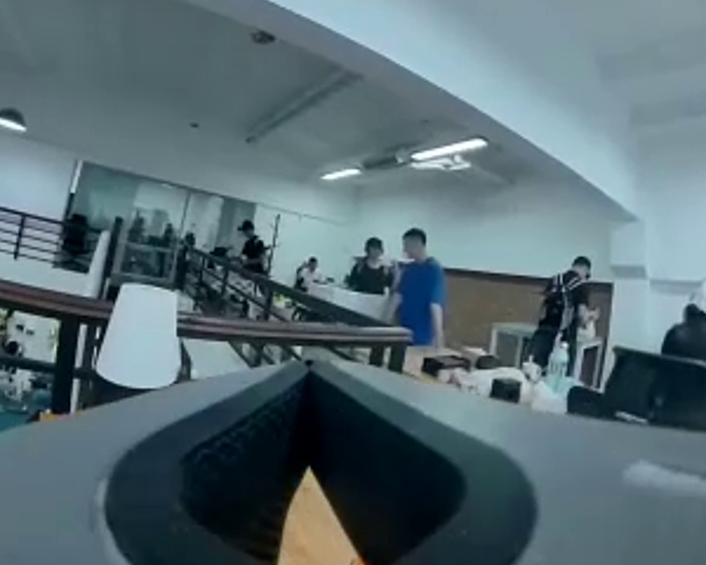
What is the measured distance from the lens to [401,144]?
553.3 centimetres

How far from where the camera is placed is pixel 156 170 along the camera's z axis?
4.879m

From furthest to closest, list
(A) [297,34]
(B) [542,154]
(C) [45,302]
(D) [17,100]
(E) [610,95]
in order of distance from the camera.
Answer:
(D) [17,100] > (E) [610,95] > (B) [542,154] > (A) [297,34] > (C) [45,302]

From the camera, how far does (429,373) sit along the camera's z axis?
1.906 metres

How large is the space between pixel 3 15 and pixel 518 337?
7662 millimetres

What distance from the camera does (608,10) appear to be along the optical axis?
2066 mm

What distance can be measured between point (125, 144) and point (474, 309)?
5.842 m

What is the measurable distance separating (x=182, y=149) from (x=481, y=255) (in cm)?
491.6

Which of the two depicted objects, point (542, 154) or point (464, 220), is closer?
point (542, 154)

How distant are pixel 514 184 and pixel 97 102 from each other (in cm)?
643.2

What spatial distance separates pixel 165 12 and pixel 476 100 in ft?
11.058

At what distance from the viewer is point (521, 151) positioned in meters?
2.143

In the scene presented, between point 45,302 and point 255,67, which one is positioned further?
point 255,67

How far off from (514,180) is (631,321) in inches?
93.78

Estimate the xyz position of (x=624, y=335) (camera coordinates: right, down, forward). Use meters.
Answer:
(3.080, 0.736, 3.703)

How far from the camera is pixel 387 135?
5302 millimetres

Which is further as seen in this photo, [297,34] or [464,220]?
[464,220]

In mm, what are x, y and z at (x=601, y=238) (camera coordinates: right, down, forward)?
(3067, -400, 3995)

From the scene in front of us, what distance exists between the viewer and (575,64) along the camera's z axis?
7.997 feet

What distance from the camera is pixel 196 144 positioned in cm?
514.6

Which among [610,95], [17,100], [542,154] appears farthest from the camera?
[17,100]

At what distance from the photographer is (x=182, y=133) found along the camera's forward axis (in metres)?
4.982

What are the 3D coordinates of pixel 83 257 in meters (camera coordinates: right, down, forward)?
(-4.649, -0.218, 5.238)
